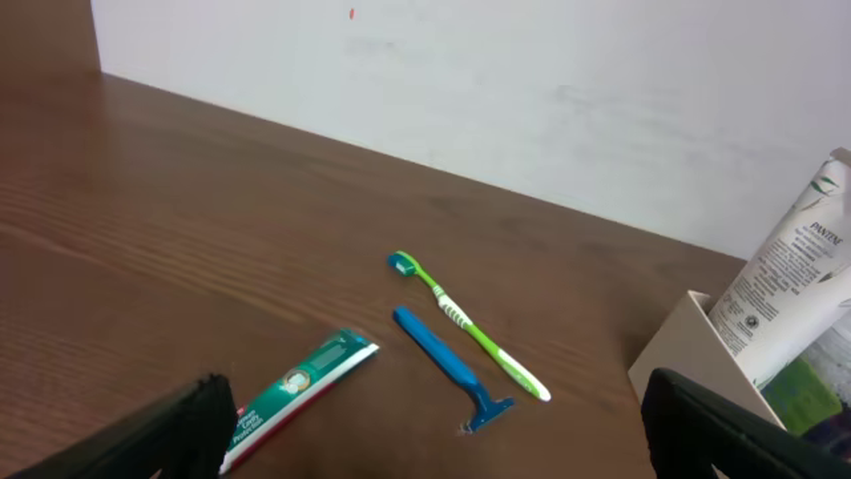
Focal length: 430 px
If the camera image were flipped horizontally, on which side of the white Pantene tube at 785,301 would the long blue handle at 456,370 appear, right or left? Right.
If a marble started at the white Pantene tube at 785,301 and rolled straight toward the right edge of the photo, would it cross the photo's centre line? No.
